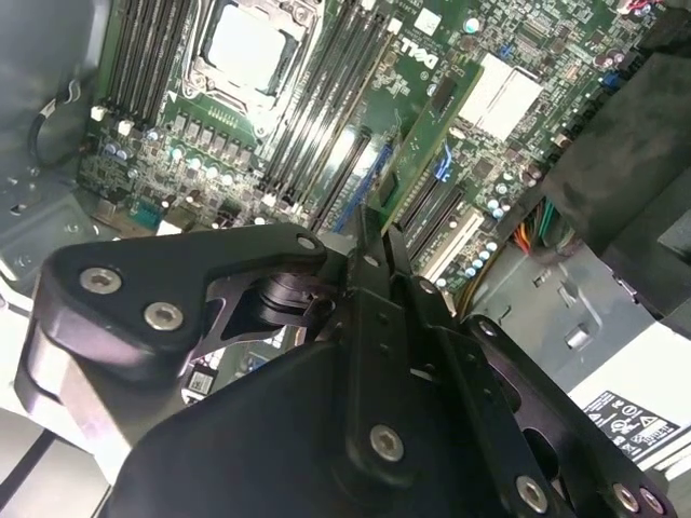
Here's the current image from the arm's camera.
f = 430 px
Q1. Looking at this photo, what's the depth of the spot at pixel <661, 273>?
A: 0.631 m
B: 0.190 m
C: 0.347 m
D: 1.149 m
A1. B

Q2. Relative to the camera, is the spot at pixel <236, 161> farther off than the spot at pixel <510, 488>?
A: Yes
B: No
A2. A

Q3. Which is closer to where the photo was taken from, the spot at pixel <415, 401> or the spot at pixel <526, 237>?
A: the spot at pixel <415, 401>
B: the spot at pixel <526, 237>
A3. A

